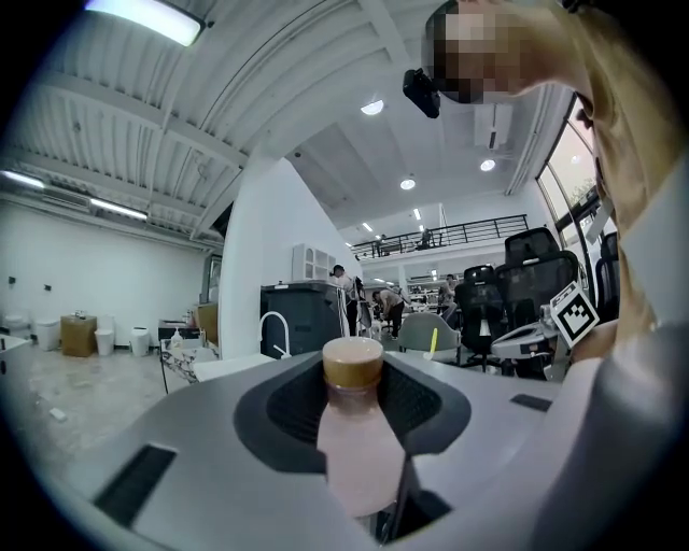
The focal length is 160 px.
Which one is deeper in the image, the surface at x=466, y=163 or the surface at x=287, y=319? the surface at x=466, y=163
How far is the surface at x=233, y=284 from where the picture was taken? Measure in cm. 104 centimetres
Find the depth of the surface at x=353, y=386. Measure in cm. 8 centimetres
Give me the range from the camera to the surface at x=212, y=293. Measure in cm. 217 centimetres
